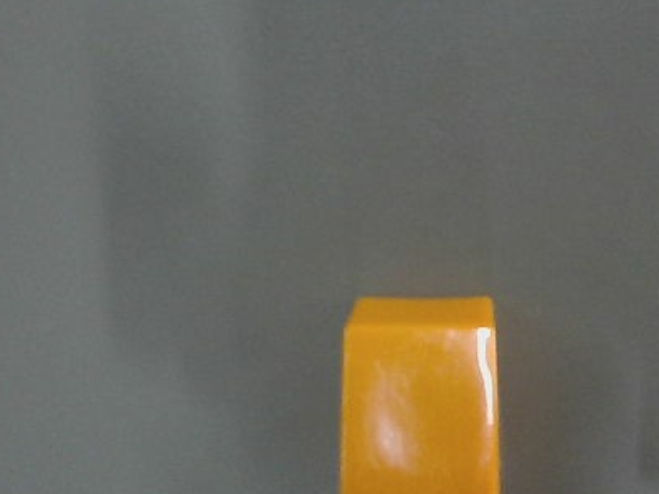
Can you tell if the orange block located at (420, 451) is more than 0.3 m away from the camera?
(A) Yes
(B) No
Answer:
(B) No
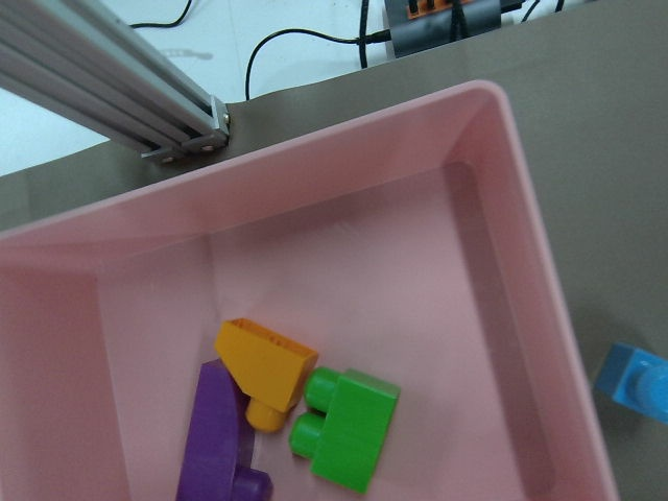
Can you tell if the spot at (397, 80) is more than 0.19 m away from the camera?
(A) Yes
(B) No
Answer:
(A) Yes
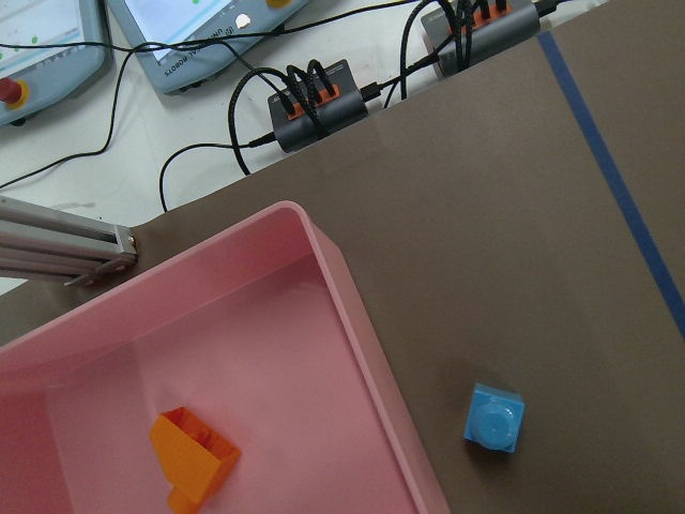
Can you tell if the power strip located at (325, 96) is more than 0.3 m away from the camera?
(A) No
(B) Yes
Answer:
(B) Yes
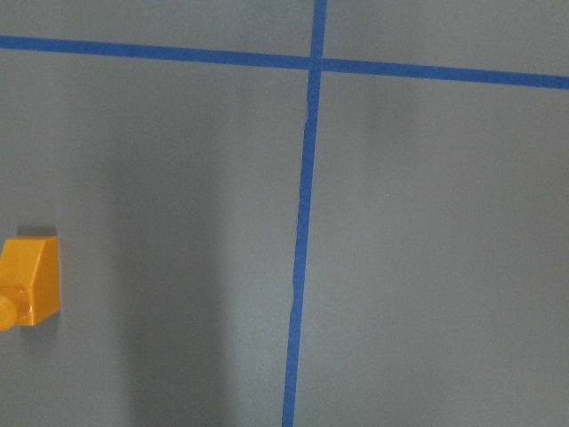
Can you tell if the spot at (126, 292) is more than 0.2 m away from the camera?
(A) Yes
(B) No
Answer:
(A) Yes
